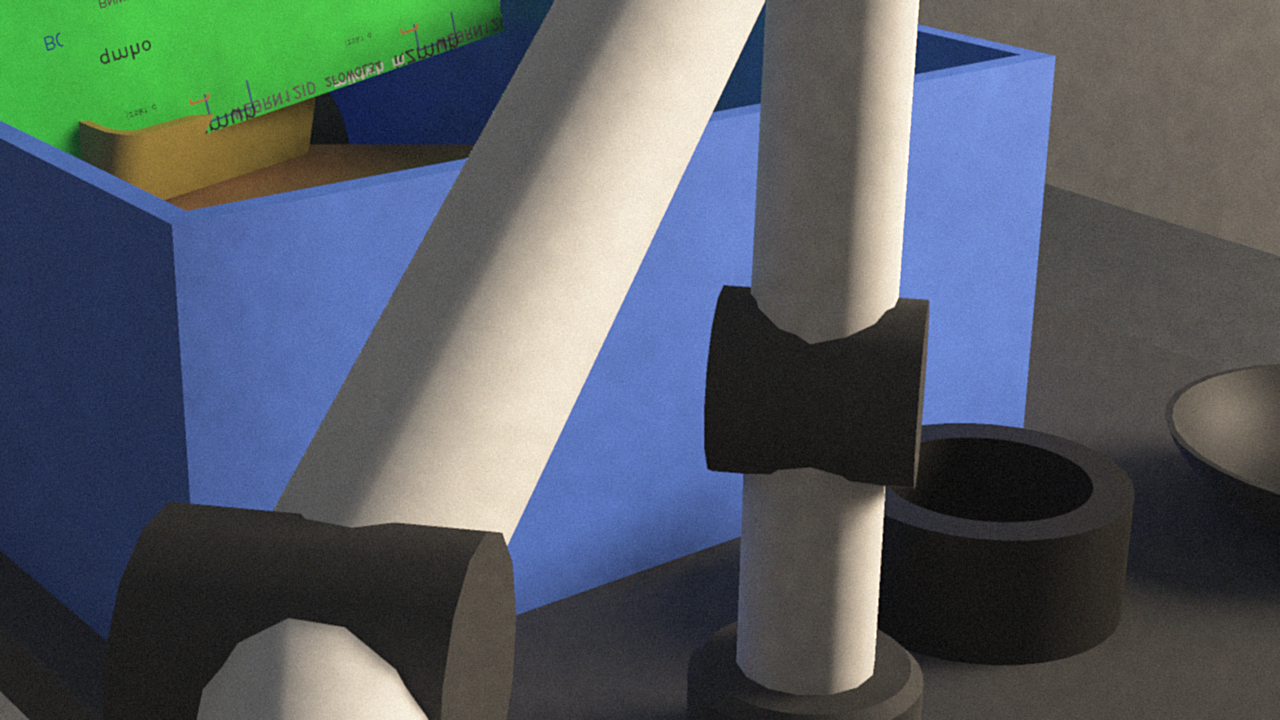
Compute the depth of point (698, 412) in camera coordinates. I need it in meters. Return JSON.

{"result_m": 0.785}

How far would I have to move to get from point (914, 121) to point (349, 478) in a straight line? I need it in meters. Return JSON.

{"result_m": 0.472}

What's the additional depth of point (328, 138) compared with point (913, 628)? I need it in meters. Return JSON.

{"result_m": 0.419}

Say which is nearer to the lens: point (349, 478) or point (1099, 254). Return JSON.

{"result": "point (349, 478)"}

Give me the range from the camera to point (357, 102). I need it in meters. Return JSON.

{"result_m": 1.278}

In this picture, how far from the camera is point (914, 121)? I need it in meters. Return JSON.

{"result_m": 0.815}

